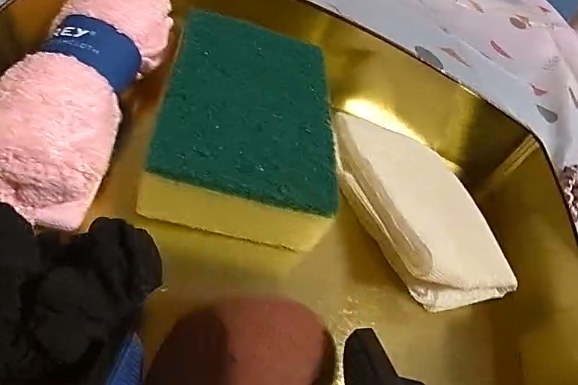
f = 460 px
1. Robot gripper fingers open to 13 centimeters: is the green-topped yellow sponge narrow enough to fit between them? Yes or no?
Yes
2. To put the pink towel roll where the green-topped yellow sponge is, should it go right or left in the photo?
Right
